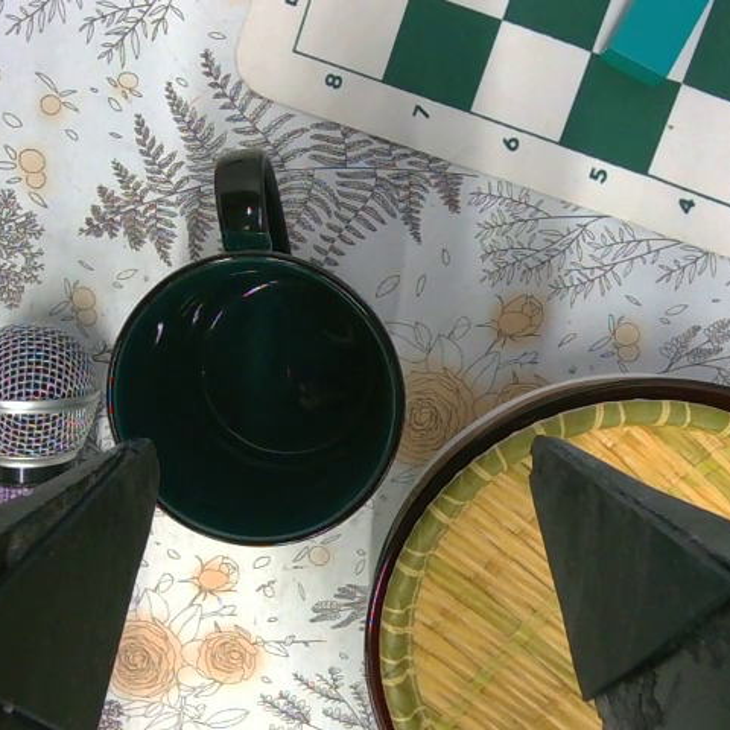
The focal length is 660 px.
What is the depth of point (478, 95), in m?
0.26
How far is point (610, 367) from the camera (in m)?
0.27
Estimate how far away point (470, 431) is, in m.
0.25
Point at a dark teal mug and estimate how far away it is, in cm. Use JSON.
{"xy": [256, 371], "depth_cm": 27.3}
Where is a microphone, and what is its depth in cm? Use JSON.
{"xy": [28, 391], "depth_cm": 23.7}
